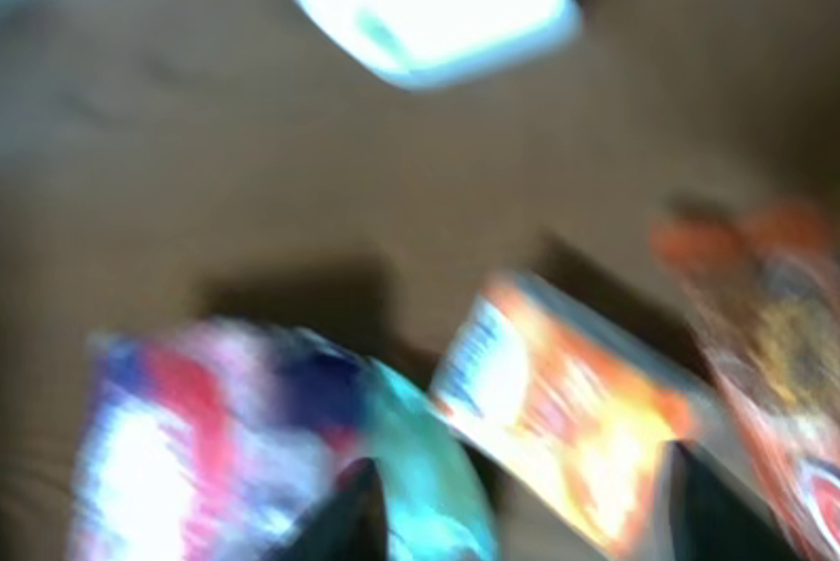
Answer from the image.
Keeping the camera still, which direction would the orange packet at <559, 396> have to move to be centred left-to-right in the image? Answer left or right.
left
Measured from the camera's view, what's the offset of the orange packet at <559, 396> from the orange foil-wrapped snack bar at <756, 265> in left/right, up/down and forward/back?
left: 2.4 inches; down: 1.5 inches; back: 0.3 inches
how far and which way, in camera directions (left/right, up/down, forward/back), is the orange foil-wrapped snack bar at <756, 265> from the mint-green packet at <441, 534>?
right: 3.8 inches; up: 3.2 inches; forward: 0.0 inches
